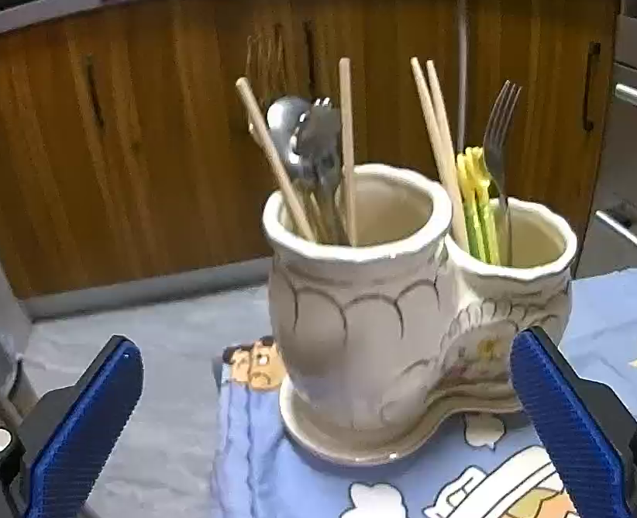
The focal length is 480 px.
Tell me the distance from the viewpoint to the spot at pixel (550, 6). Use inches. 26.9 inches
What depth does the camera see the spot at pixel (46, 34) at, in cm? 77.8 centimetres
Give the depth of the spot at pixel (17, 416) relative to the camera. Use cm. 37.1 centimetres
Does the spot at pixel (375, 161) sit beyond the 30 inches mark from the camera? Yep
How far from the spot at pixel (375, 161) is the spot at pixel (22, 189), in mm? 847 millimetres
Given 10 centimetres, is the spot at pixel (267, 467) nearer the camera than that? Nope
